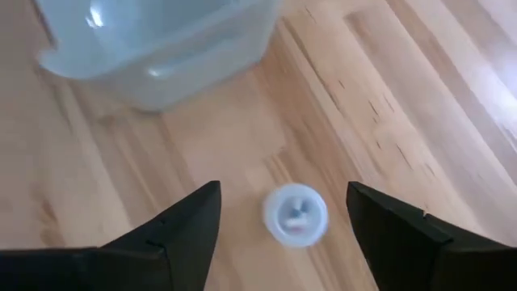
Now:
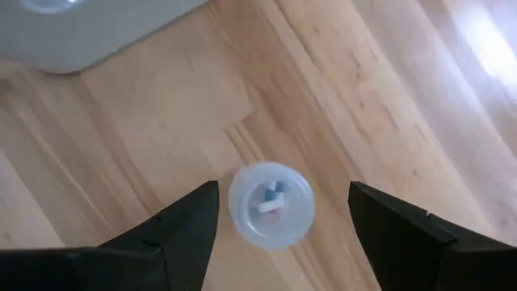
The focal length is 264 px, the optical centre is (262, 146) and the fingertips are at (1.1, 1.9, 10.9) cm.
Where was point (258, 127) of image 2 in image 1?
[290, 158]
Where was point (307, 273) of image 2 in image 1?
[321, 277]
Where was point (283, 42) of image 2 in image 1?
[313, 92]
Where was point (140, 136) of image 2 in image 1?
[199, 160]
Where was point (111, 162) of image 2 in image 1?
[175, 178]
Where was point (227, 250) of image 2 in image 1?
[260, 254]
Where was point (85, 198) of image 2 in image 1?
[154, 204]
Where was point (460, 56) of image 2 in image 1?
[467, 106]
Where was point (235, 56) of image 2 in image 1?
[275, 103]
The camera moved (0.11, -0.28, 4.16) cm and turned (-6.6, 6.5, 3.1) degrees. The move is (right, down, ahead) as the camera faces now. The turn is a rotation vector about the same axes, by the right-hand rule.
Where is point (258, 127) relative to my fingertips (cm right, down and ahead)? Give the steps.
Match in image 1: (290, 158)
Lens distortion: small
Without the rotation = (290, 158) rotated by (6.6, -6.5, -3.1) degrees = (260, 127)
Disparity in x = 260 - 258 = 2 px, too small to triangulate
Depth: about 16.2 cm
Right of the camera = (x - centre x) * depth / focal length = (258 - 262) * 16.2 / 264 = -0.2 cm
Down from the camera = (y - centre y) * depth / focal length = (127 - 146) * 16.2 / 264 = -1.2 cm
Offset = (right, down, depth) - fingertips = (-0.2, -1.2, 16.2) - (1.1, 1.9, 10.9) = (-1.3, -3.1, 5.3) cm
Between the fingers? no
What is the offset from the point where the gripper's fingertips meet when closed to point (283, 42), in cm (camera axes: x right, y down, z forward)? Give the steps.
Match in image 1: (313, 92)
Lens distortion: small
Without the rotation = (313, 92) rotated by (6.6, -6.5, -3.1) degrees = (280, 59)
Disparity in y = 59 - 42 = 17 px
Pixels from centre = 59 - 146 = -87 px
Depth = (focal length * move down - pixels from centre * move ahead) / disparity = (264 * (-0.28) - (-87) * 4.16) / 17 = (-73.92 - (-361.92)) / 17 = 288 / 17 = 16.9 cm
Right of the camera = (x - centre x) * depth / focal length = (283 - 262) * 16.9 / 264 = 1.3 cm
Down from the camera = (y - centre y) * depth / focal length = (42 - 146) * 16.9 / 264 = -6.7 cm
Offset = (right, down, depth) - fingertips = (1.3, -6.7, 16.9) - (1.1, 1.9, 10.9) = (0.2, -8.6, 6.0) cm
Between the fingers? no
